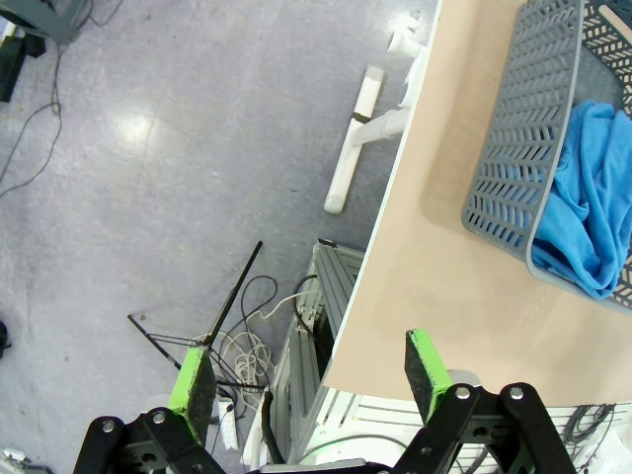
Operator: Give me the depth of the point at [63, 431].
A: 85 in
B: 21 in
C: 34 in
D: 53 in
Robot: D
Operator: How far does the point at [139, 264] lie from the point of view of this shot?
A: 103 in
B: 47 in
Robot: B
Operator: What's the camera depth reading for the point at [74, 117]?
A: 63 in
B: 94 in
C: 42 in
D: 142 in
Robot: C
